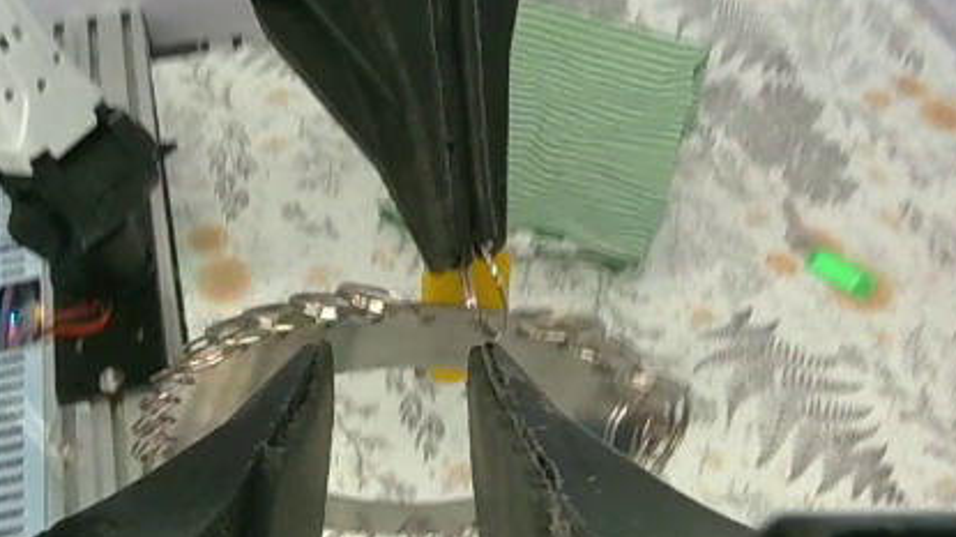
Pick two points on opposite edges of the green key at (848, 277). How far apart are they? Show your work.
Physical size ≈ 5.1 cm
Edges: (807, 255), (874, 292)
Apparent size = √((874 - 807)² + (292 - 255)²) = 77 px
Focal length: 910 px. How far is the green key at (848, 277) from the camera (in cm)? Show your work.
Distance = focal length × physical size / apparent size = 910 × 5.1 / 77 = 60.3 cm
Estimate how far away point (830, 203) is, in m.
0.686
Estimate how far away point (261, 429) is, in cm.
10.3
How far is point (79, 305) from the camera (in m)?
0.609
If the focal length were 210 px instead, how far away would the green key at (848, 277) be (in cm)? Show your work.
Distance = focal length × physical size / apparent size = 210 × 5.1 / 77 = 13.9 cm
